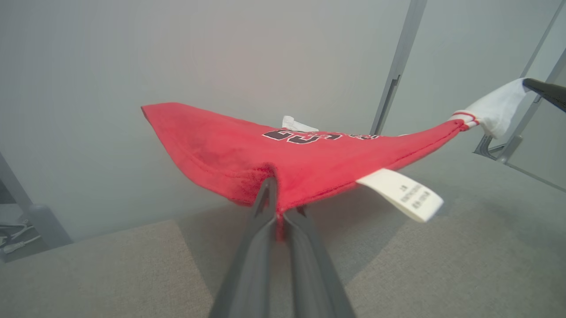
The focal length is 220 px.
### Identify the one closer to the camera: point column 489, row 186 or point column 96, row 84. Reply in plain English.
Between point column 489, row 186 and point column 96, row 84, the lens is nearest to point column 96, row 84.

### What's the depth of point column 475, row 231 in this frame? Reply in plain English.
Point column 475, row 231 lies at roughly 12.6 inches from the camera.

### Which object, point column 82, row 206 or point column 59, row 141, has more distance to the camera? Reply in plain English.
Ranking point column 82, row 206 and point column 59, row 141 by depth, the farther comes out as point column 82, row 206.

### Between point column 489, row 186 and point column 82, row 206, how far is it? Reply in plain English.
Measured in 3D, the distance from point column 82, row 206 to point column 489, row 186 is 34.7 inches.

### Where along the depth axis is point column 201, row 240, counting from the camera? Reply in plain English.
Along the camera's viewing axis, point column 201, row 240 is 11.2 inches out.

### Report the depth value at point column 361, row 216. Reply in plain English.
The camera sees point column 361, row 216 at a depth of 13.2 inches.

